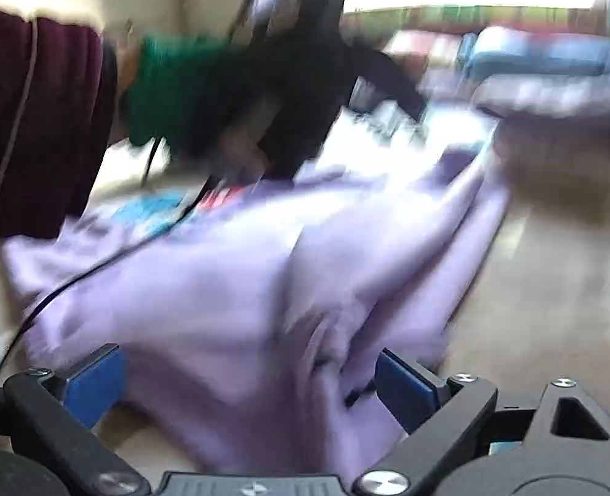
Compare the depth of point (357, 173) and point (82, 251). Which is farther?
The farther one is point (357, 173).
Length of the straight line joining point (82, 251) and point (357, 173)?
Straight line: 0.368m.
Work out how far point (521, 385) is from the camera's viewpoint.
Approximately 0.208m.
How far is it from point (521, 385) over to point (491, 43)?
About 1.310m apart.
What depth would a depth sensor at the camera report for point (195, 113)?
Roughly 0.254m from the viewpoint.
